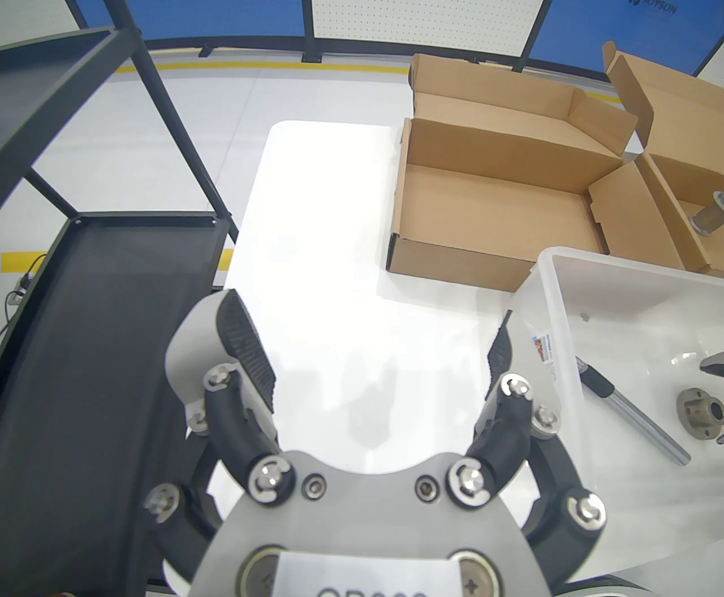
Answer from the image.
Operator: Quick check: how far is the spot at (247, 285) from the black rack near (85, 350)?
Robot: Close to 41.9 cm.
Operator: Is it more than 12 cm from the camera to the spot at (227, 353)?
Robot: nope
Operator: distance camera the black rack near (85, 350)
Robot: I'd estimate 47.4 cm.
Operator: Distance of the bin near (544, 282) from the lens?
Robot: Estimated at 22.7 cm.
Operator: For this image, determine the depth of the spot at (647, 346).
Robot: Depth: 30.8 cm.
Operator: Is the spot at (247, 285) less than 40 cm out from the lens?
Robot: yep
